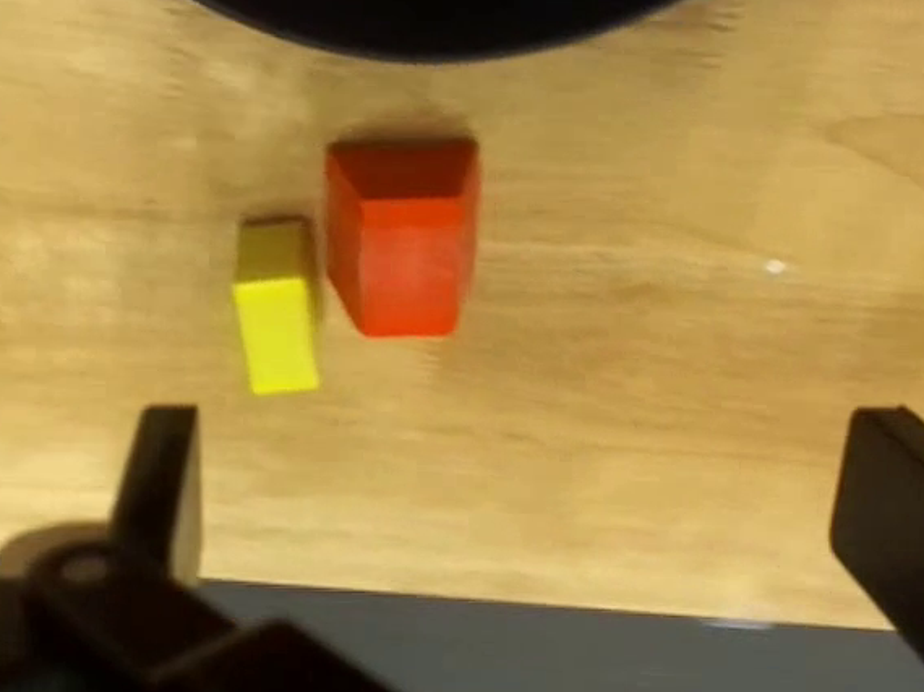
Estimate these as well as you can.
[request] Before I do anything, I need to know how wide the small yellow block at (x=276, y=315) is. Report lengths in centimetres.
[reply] It measures about 2.0 cm.
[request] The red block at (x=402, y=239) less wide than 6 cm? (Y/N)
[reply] Y
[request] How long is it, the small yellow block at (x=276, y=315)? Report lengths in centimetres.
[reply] Maybe 4.7 cm.
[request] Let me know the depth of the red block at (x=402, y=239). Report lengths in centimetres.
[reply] I'd say 28.4 cm.
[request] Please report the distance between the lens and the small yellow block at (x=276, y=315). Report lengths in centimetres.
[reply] Around 30.1 cm.
